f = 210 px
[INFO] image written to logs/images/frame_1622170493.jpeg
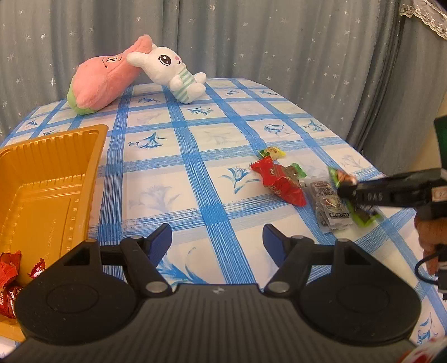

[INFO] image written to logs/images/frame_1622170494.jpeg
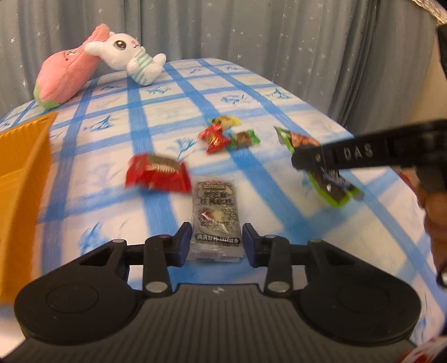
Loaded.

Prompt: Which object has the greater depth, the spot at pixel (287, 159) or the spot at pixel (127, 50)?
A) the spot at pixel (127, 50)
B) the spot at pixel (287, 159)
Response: A) the spot at pixel (127, 50)

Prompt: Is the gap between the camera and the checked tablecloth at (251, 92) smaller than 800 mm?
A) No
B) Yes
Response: B) Yes

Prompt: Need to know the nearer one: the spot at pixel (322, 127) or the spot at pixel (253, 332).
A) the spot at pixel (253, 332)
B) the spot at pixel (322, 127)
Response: A) the spot at pixel (253, 332)

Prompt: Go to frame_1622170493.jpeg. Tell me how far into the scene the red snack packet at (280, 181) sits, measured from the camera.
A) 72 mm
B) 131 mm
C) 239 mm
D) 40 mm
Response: C) 239 mm

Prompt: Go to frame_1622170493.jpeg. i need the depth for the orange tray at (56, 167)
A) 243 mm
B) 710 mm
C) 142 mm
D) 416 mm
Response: A) 243 mm

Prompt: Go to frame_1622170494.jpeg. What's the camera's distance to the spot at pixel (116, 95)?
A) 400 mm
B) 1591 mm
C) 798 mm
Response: A) 400 mm

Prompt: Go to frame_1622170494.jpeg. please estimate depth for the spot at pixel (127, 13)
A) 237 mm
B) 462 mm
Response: B) 462 mm

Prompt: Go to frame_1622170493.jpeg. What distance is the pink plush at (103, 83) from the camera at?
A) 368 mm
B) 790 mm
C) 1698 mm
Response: A) 368 mm

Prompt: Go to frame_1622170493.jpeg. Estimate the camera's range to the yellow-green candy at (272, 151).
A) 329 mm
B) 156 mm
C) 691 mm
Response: A) 329 mm

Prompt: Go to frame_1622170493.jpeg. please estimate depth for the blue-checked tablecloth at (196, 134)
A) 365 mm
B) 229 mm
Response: A) 365 mm

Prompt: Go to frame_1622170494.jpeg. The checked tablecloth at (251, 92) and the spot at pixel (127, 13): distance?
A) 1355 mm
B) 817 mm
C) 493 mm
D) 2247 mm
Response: C) 493 mm

